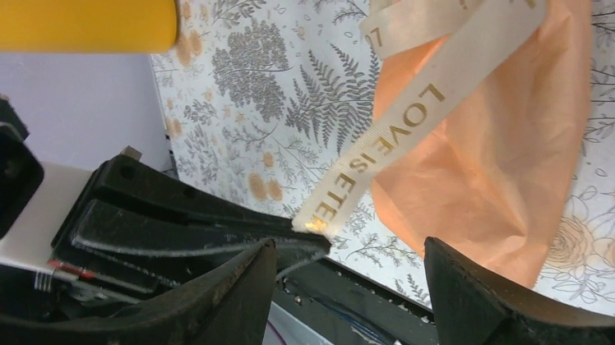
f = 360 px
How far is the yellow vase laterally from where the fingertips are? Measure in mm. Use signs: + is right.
-312
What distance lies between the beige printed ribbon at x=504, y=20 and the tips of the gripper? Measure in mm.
117
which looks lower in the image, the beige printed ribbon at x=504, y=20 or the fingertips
the fingertips
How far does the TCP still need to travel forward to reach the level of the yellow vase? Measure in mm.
314
